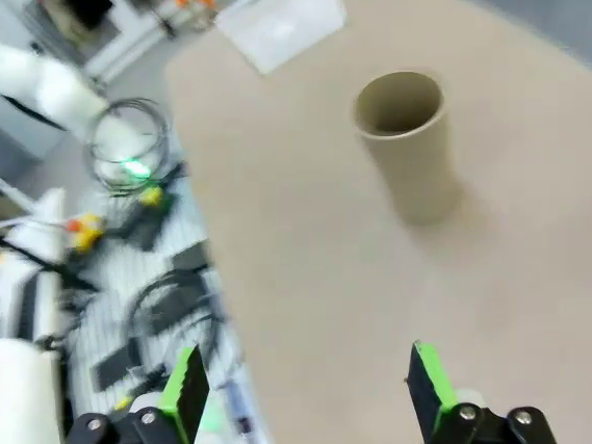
Q: What's the distance to the spot at pixel (8, 332) from the camera position (mm)? Just the number.
A: 838
Q: how far apart the spot at pixel (520, 192) and the spot at pixel (8, 332)
I need it in mm. Just the number.
A: 1229
Q: Quick sanity check: the spot at pixel (580, 109) more than 600 millimeters out from the camera?
A: no
Q: how far apart the spot at pixel (2, 85) and the spot at pixel (580, 109)
I need it in mm. Just the number.
A: 1061
Q: If you measured straight from the spot at pixel (387, 313) to the spot at pixel (20, 401) with a ruler, what would you get (mm)? Just the number.
A: 751
Q: Which sits in front relative to the camera, the spot at pixel (20, 401) or the spot at pixel (520, 192)?
A: spot at pixel (520, 192)
Q: The spot at pixel (536, 333) and the spot at pixel (387, 313): which one is nearer to the camera?
A: spot at pixel (536, 333)
